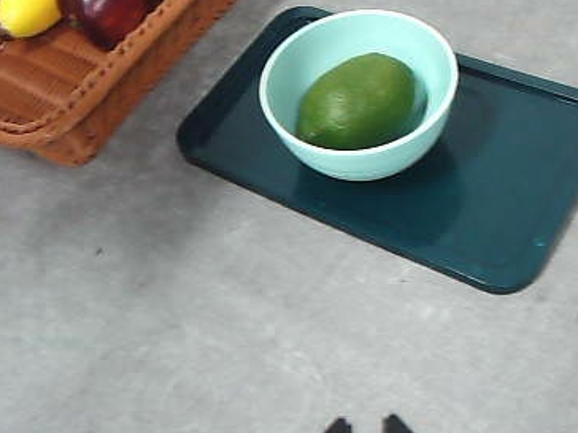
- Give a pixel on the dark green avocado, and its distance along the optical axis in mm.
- x=356, y=100, 430 millimetres
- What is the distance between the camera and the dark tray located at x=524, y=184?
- 435 millimetres
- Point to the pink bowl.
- Pink bowl not found
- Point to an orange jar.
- Can't see any orange jar
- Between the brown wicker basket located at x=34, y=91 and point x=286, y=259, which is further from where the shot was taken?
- The brown wicker basket located at x=34, y=91
